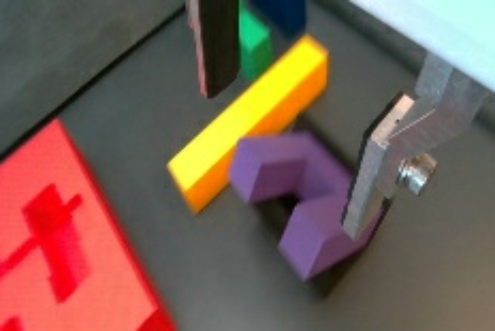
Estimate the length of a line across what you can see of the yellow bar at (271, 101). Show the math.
True size ~ 20.3 cm
Endpoints: (182, 189), (325, 49)
Size in pixels = sqrt((325 - 182)**2 + (189 - 49)**2) = 200 px
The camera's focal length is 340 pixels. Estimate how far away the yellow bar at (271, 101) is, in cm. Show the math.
Distance = focal length * true size / size in pixels = 340 * 20.3 / 200 = 34.5 cm
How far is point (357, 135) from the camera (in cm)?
37.8
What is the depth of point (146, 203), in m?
0.38
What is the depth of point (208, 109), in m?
0.43
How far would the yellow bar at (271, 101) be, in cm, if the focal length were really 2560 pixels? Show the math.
Distance = focal length * true size / size in pixels = 2560 * 20.3 / 200 = 259.8 cm
